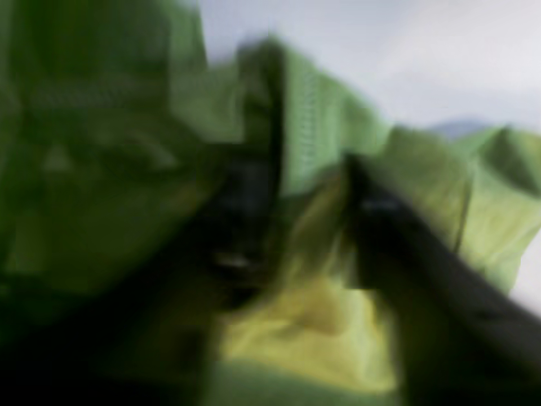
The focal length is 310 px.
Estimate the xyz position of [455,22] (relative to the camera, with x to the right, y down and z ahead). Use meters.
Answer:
(0.076, -0.075, 0.119)

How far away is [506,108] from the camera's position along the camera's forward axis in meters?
0.13

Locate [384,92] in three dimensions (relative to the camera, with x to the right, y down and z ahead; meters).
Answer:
(0.048, -0.046, 0.124)

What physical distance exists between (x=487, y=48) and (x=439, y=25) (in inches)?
1.02

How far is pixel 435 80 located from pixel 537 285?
0.14 meters

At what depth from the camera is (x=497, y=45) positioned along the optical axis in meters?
0.12

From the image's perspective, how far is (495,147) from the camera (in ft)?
0.43

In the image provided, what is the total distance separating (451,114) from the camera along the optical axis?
130 mm

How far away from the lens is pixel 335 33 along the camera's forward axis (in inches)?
4.58

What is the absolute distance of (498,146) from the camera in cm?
13.0

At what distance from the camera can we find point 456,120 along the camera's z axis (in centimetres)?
13.0

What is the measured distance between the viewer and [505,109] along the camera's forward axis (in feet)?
0.43

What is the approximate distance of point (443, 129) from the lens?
129 mm

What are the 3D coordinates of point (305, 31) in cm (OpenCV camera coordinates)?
(1.4, -6.5, 11.6)
